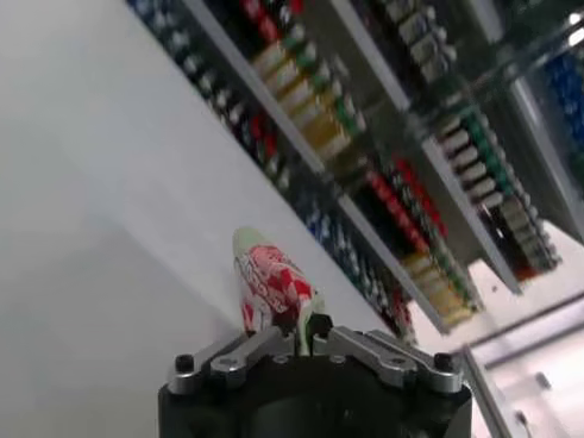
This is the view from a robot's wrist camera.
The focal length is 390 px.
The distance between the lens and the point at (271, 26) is 1.17 metres.
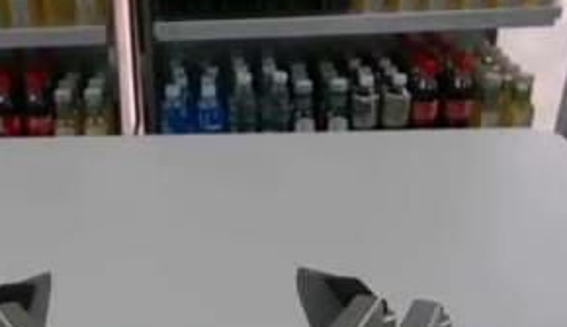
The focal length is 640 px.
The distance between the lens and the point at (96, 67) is 1.54 metres.
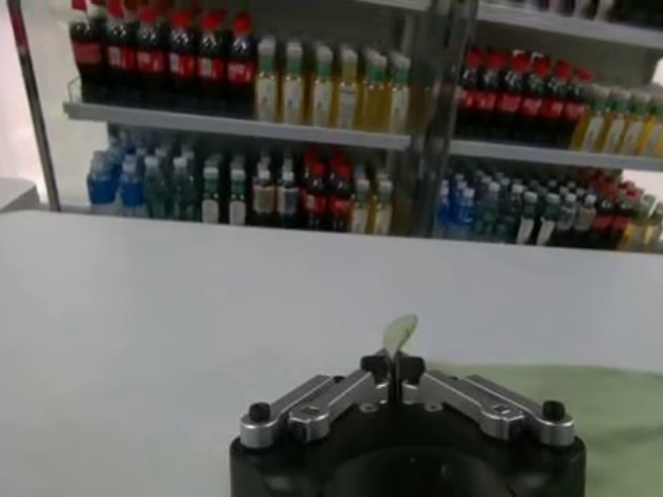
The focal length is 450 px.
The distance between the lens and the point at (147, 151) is 1.27 metres.
